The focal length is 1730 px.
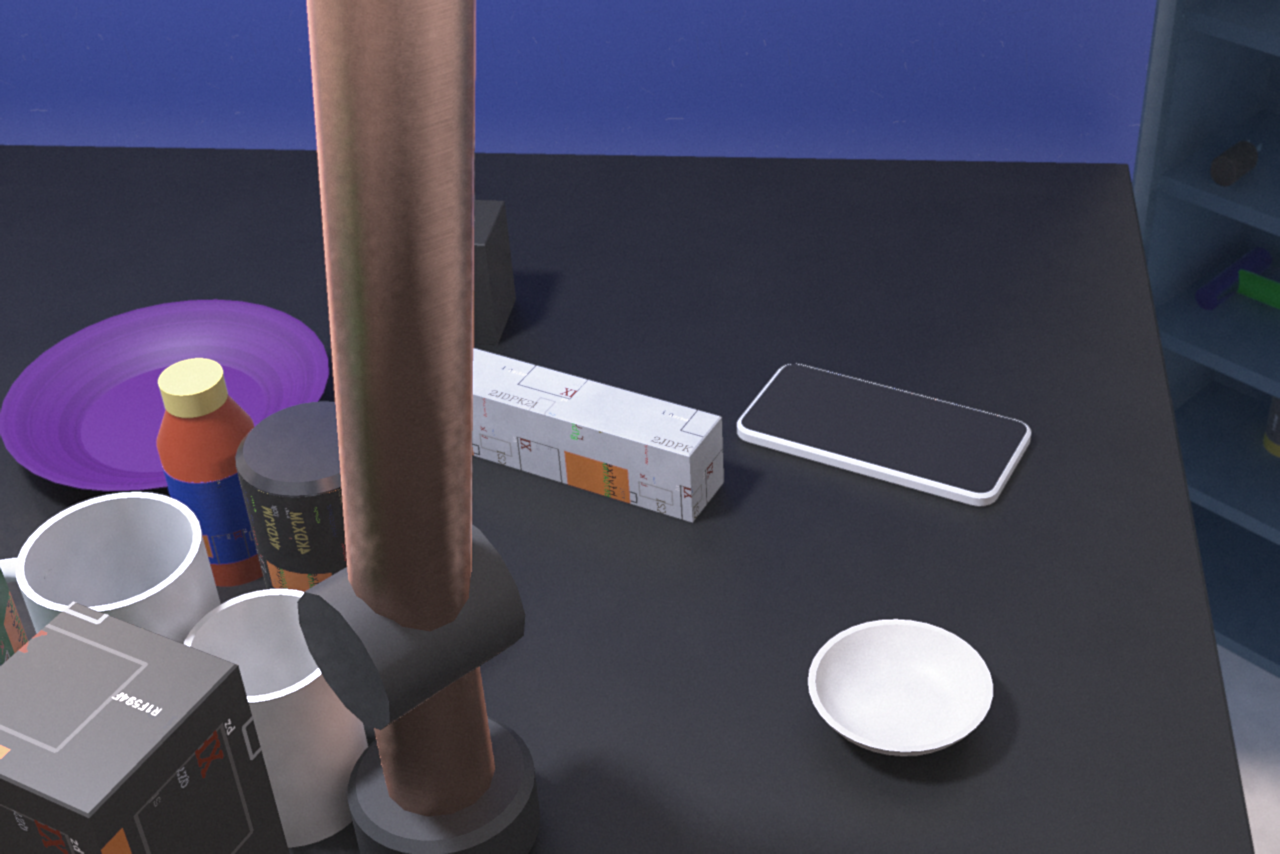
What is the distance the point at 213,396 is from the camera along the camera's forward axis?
2.669ft

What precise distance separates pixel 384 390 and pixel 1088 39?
2.498ft

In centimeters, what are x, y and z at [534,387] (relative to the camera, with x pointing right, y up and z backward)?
(-5.6, 2.1, -91.3)

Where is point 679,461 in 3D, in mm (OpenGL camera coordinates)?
(20, -17, -866)

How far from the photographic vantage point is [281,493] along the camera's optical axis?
0.734 meters

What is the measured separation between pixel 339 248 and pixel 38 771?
174mm

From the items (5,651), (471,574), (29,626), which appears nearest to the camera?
(5,651)

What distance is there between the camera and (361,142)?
0.479 metres

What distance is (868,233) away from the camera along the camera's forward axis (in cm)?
110.6

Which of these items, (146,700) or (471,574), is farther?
(471,574)

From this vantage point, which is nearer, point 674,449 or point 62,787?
point 62,787

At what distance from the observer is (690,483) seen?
2.856 feet

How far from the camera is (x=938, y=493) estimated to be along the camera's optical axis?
891 millimetres

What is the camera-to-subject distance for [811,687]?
0.762 m

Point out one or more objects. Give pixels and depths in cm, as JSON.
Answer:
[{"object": "box", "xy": [596, 436], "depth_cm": 88.5}, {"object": "bowl", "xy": [900, 687], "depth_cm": 78.1}]

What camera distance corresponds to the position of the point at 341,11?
17.74 inches

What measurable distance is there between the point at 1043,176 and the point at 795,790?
560 mm

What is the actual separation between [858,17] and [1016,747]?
588mm
